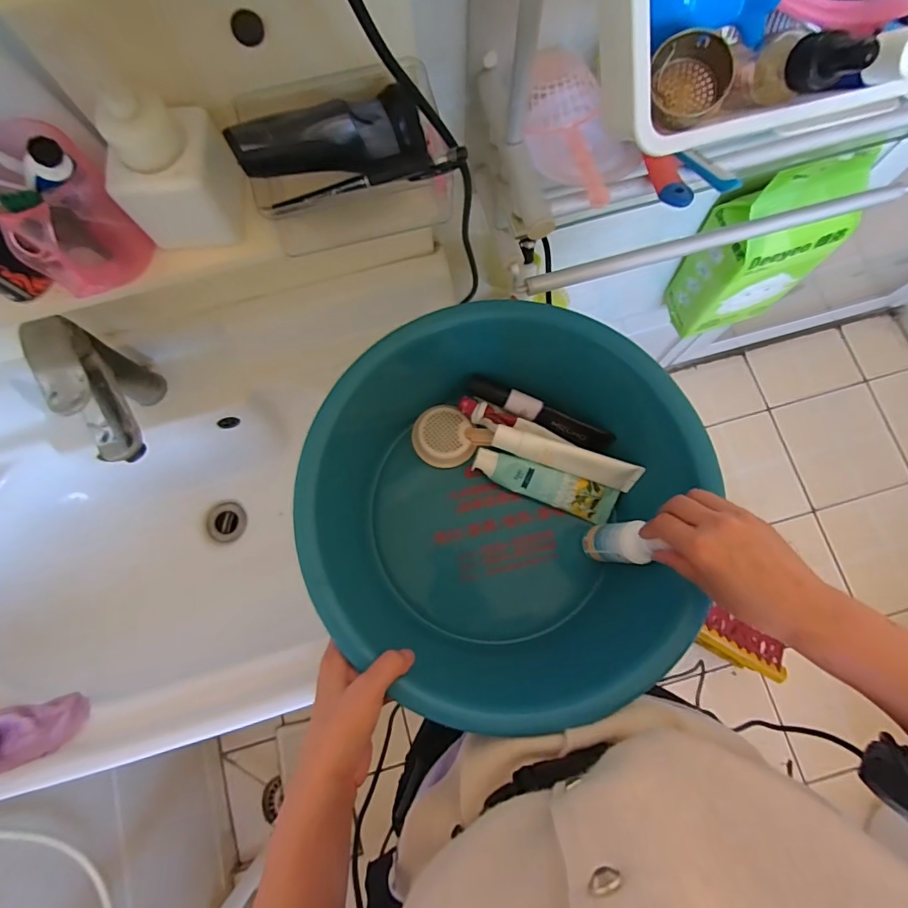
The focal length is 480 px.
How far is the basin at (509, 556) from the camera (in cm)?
48.3
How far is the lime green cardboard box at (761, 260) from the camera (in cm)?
74.0
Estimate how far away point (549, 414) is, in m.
0.525
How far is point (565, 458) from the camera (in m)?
0.510
